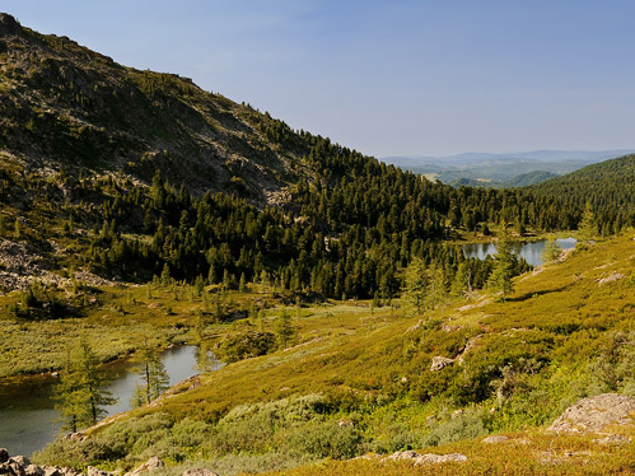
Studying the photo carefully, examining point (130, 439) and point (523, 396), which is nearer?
point (523, 396)

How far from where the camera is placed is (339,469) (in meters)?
14.4

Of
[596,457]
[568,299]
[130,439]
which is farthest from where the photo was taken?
[568,299]

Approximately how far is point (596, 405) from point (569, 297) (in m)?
26.3

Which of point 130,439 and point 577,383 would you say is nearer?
point 577,383

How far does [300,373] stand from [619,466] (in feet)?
104

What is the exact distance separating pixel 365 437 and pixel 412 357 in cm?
1276

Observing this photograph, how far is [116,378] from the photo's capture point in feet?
218

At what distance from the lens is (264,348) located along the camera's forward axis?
7528 cm

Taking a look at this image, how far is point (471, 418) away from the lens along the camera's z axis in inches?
806

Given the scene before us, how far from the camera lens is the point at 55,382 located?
211 ft

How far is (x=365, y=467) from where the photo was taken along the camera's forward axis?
46.2 feet

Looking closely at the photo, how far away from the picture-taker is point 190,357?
7886 centimetres

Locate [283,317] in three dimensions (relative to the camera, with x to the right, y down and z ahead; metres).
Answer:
(-5.34, 12.44, 71.33)

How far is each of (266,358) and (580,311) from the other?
39.7 meters

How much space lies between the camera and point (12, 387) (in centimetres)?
6269

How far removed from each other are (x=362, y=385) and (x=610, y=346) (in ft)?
49.7

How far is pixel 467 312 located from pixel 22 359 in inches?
2681

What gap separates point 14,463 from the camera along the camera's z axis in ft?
57.0

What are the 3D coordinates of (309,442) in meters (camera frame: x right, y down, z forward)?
(-0.28, 8.96, 20.24)

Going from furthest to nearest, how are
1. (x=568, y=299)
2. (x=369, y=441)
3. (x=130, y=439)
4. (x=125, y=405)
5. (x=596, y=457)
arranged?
(x=125, y=405), (x=568, y=299), (x=130, y=439), (x=369, y=441), (x=596, y=457)

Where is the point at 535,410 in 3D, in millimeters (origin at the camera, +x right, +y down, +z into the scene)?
(10361, 8050, 21242)

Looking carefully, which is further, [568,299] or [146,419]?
[568,299]
